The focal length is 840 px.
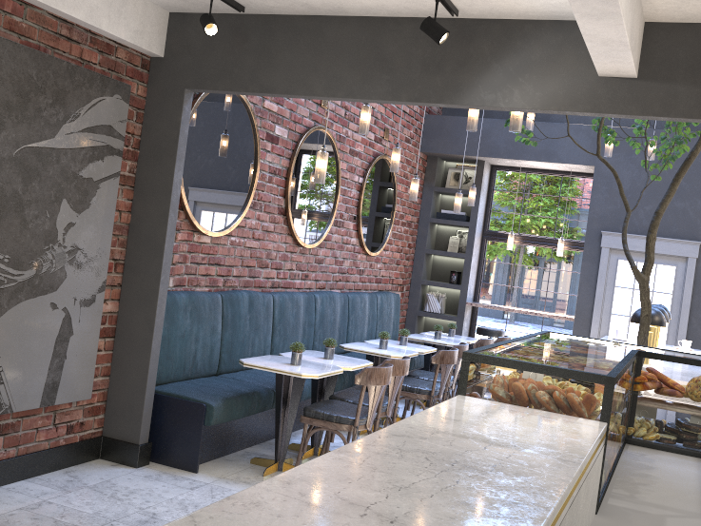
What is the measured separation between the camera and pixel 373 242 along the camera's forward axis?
988cm

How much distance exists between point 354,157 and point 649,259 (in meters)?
4.19

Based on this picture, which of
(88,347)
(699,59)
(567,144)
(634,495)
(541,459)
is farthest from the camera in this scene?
(567,144)

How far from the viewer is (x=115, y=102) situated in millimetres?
5274

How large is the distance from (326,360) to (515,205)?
579cm

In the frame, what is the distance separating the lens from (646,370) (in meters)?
4.02

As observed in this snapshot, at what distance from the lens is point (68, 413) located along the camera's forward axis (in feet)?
17.4

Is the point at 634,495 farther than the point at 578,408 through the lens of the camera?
Yes

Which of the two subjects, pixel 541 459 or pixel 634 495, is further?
pixel 634 495

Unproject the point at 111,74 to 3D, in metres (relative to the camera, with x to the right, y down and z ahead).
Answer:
(-1.50, -1.18, 5.28)

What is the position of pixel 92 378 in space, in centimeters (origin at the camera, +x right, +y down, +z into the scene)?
(-165, 74, 541)

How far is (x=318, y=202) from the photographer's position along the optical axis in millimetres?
8316

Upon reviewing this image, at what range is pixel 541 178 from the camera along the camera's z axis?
11282 mm

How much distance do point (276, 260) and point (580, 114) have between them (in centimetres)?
372

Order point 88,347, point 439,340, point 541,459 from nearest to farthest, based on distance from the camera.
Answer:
point 541,459 < point 88,347 < point 439,340

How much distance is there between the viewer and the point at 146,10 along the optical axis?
17.5 feet

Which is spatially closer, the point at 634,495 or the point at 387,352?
the point at 634,495

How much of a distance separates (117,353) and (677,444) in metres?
3.52

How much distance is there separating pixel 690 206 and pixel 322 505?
938cm

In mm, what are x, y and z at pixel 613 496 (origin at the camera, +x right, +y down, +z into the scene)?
(931, 830, 2995)

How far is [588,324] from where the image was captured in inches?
404

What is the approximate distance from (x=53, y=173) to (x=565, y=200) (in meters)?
7.78

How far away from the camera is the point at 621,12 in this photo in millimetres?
3428
